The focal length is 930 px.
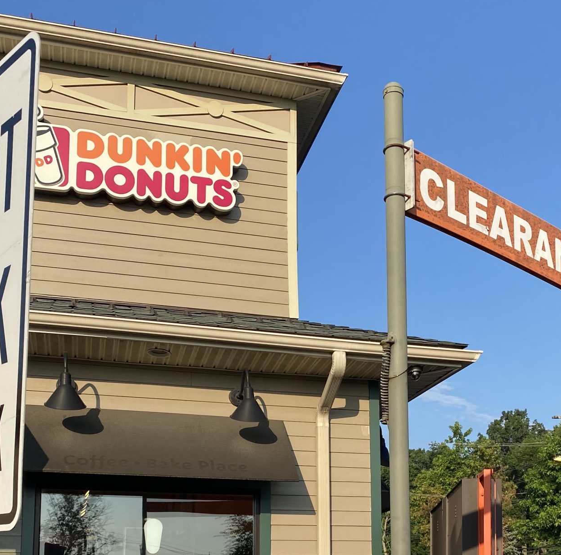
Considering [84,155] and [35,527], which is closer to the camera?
[35,527]

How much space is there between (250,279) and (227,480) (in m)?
3.47

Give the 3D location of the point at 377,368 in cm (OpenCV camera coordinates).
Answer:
(129, 120, 1226)

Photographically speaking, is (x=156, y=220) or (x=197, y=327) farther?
(x=156, y=220)

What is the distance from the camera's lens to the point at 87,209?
13.3 metres

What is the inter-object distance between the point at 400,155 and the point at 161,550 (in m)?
7.94

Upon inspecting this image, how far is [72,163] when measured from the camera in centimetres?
1327

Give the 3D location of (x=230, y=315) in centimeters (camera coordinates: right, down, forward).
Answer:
(-68, 51, 1255)

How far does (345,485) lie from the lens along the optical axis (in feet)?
39.5

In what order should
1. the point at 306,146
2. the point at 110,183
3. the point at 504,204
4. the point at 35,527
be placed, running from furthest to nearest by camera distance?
the point at 306,146 > the point at 110,183 > the point at 35,527 > the point at 504,204

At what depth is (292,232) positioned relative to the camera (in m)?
14.3

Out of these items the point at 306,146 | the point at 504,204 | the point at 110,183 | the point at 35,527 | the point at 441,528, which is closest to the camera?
the point at 504,204

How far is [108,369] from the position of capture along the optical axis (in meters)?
11.5

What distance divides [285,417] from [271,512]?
1226 mm

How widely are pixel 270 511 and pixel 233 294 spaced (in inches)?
134

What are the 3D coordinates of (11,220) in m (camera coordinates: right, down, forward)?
(-0.60, -0.13, 2.08)

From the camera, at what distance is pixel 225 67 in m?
14.2

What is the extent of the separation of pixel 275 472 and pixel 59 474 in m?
2.62

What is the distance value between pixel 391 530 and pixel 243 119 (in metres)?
10.8

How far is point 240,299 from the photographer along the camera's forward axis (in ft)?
45.0

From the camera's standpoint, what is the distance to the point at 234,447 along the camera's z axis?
1138cm

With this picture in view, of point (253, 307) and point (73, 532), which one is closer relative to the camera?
point (73, 532)

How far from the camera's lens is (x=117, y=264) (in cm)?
1326
